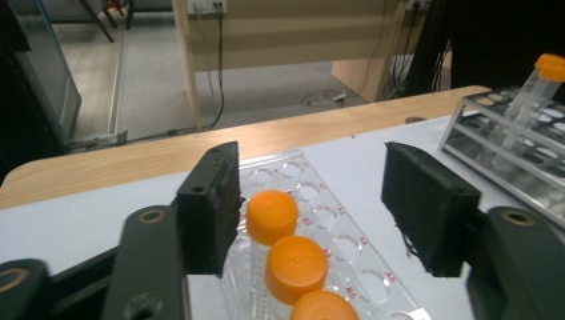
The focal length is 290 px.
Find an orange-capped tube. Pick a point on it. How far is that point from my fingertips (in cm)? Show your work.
Where the fingertips would meet: at (307, 164), depth: about 11.2 cm
Orange-capped tube: at (297, 260), depth: about 9.6 cm
Forward = object depth - fingertip depth = 9.6 - 11.2 = -1.6 cm
Right of the fingertips: about -0.5 cm
Down from the fingertips: about 3.1 cm
Total distance = sqrt(forward^2 + right^2 + down^2) = sqrt((-1.6)^2 + (-0.5)^2 + 3.1^2) = 3.5 cm
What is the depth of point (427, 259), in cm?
8.4
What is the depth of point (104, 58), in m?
2.45
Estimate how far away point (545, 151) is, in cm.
28.1
